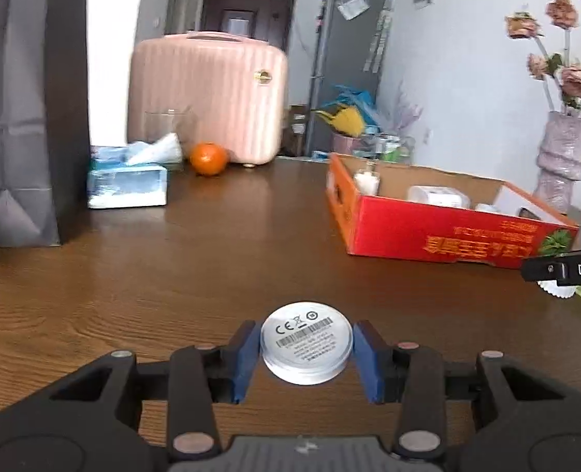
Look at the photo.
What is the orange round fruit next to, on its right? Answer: The pink suitcase.
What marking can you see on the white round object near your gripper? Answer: It has a printed label with dark text and a barcode-like pattern.
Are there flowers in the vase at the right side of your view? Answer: Yes, there are pinkish flowers in the vase on the right.
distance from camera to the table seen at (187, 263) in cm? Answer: ~36.3 cm
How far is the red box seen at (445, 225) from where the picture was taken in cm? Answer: ~40.6 cm
